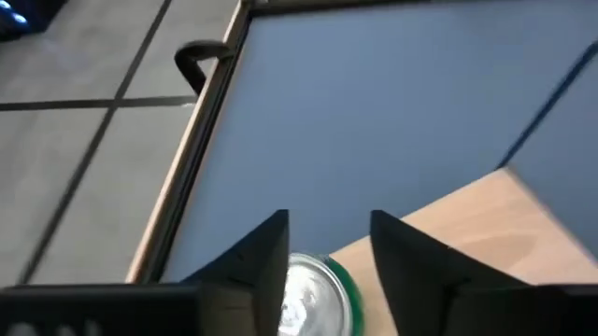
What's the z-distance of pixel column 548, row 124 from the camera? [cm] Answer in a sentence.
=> I'd say 32.8 cm.
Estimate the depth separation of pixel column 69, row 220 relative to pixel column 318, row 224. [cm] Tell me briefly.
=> About 112.5 cm.
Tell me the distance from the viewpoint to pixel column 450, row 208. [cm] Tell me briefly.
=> Roughly 26.6 cm from the viewpoint.
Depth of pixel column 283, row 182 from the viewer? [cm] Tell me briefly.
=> Roughly 37.3 cm.
